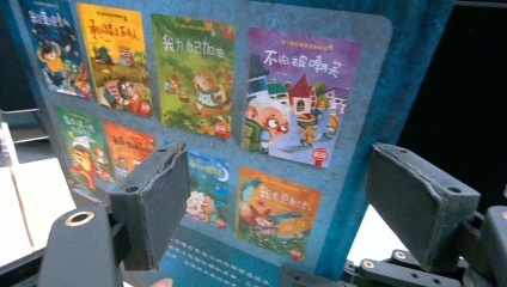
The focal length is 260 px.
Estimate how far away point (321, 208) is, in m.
0.129
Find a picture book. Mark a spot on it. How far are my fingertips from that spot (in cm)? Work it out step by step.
Where the fingertips would meet: at (276, 161), depth ≈ 11.4 cm
Picture book: at (194, 42), depth ≈ 12.1 cm
Forward = object depth − fingertip depth = 12.1 − 11.4 = 0.7 cm
Right of the fingertips ≈ -3.8 cm
Down from the fingertips ≈ -5.5 cm
Total distance = √(forward² + right² + down²) = √(0.7² + (-3.8)² + (-5.5)²) = 6.7 cm
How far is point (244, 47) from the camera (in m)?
0.113
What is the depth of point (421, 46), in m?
0.090
